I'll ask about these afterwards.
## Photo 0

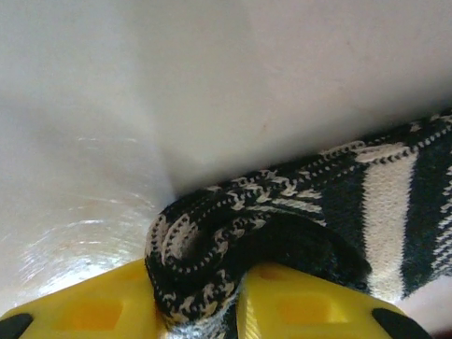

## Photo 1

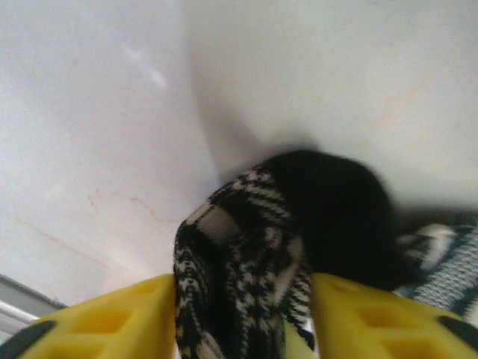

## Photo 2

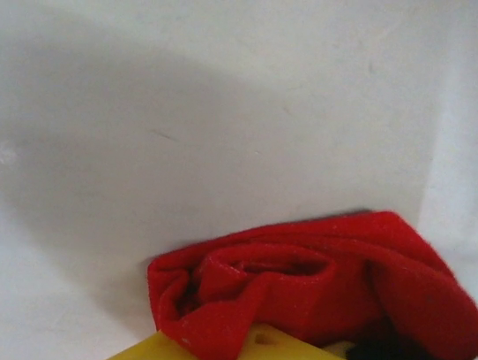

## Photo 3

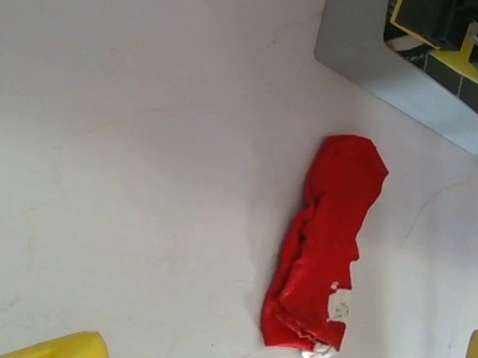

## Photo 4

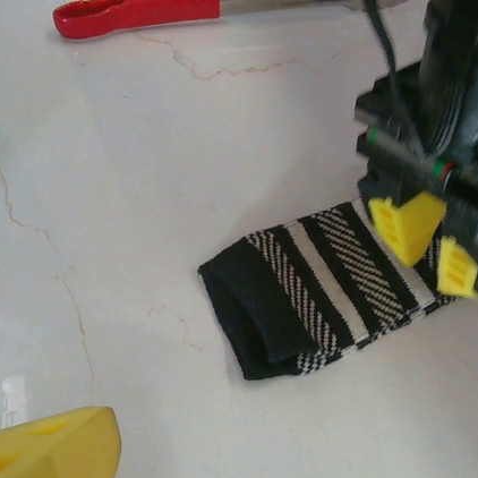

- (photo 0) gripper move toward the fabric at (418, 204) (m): 0.053 to the right, then 0.019 up, then 0.004 forward
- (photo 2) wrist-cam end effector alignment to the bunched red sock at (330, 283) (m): 0.027 to the right, then 0.019 up
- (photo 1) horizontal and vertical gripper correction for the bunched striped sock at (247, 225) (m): 0.001 to the right, then 0.020 up
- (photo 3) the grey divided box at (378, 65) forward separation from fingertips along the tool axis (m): 0.356
